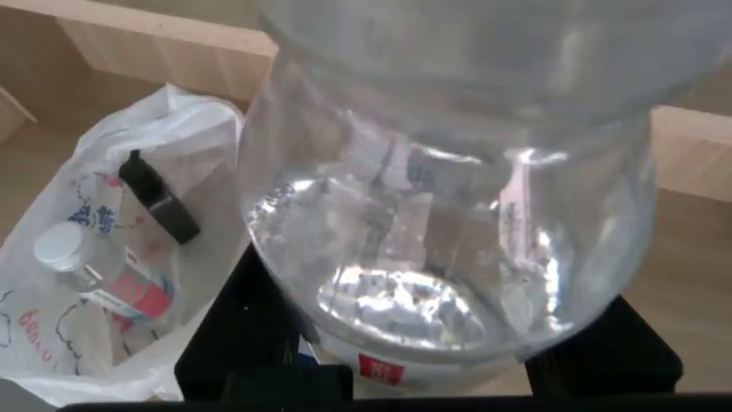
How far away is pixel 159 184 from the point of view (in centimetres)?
43.8

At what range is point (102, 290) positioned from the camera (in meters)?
0.364

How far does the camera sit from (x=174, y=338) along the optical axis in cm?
35.8

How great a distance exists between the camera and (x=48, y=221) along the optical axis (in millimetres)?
402

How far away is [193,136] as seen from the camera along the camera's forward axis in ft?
1.705

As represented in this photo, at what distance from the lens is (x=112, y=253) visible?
361 millimetres

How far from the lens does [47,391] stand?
33.0 centimetres

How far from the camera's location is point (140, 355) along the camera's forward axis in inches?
13.34

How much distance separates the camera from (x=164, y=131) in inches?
19.12
